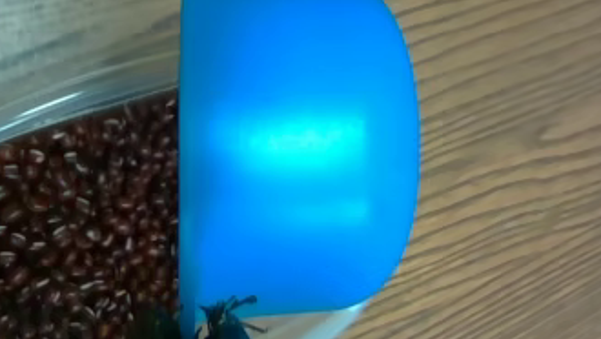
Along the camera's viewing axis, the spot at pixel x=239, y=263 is 10 centimetres out.
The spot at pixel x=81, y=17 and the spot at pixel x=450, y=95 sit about 20 centimetres from each other.
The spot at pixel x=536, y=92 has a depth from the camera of 37 centimetres.
